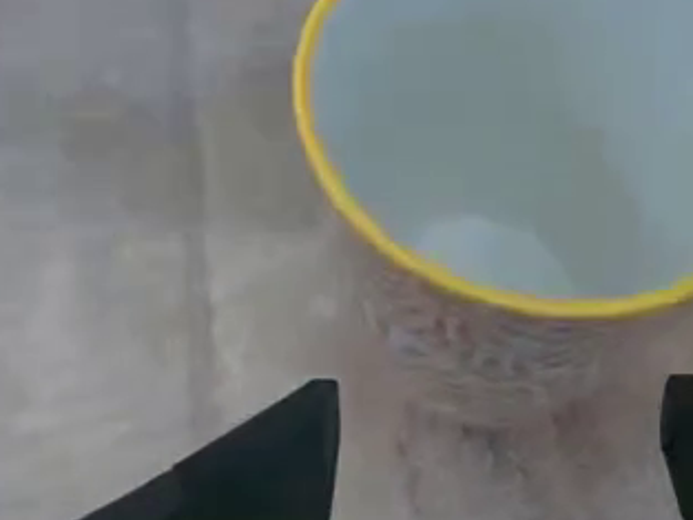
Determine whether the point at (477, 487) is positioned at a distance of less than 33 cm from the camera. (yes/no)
Yes
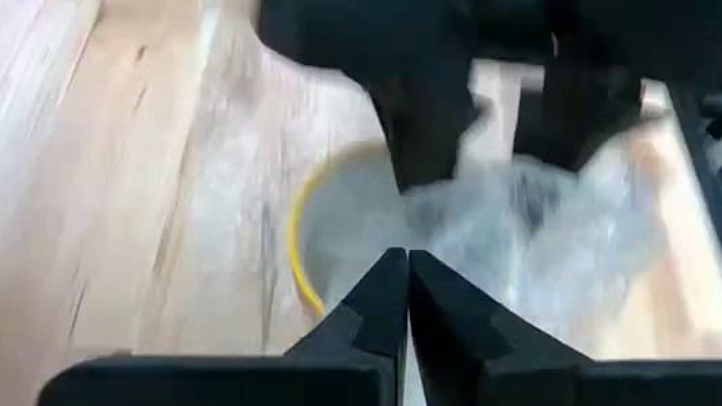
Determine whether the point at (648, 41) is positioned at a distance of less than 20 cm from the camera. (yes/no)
Yes
